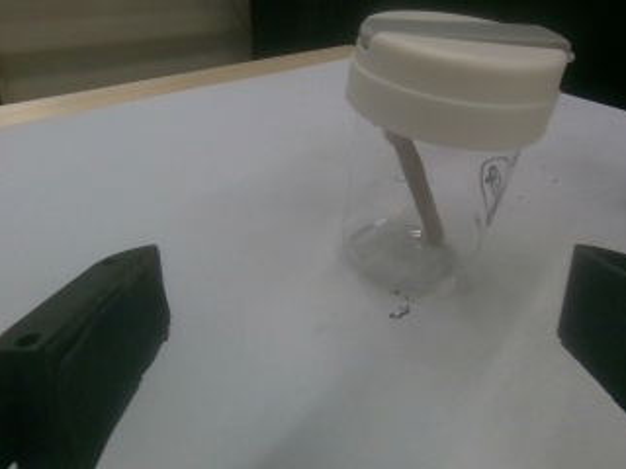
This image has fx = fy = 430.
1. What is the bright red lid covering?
The lid is white, not red.
2. The cup @ (447, 165) is how far from the camera in millimetres? Number only.
162
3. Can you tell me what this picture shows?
A clear jar with a white lid and a thin stick-like piece inside stands on a pale tabletop between two dark gripper fingers.
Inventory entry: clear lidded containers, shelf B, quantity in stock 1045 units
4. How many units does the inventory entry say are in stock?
1045 units
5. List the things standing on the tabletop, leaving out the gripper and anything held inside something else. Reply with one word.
Jar
